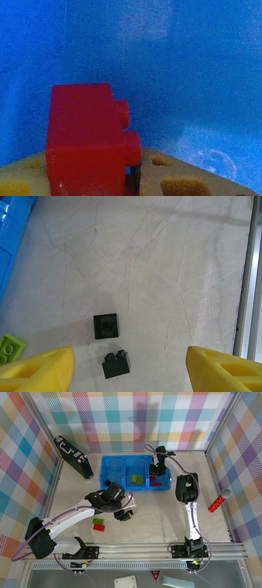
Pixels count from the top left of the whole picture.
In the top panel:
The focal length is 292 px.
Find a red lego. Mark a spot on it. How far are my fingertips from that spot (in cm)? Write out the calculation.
Where the fingertips would meet: pixel (95, 166), depth: about 9.3 cm
Red lego: pixel (89, 137), depth: about 7.2 cm
Forward = object depth - fingertip depth = 7.2 - 9.3 = -2.1 cm
Right of the fingertips: about -0.2 cm
Down from the fingertips: about -1.5 cm
Total distance = sqrt(forward^2 + right^2 + down^2) = sqrt((-2.1)^2 + (-0.2)^2 + (-1.5)^2) = 2.6 cm
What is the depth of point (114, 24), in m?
0.109
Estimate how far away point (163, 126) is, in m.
0.112
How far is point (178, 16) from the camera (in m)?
0.101
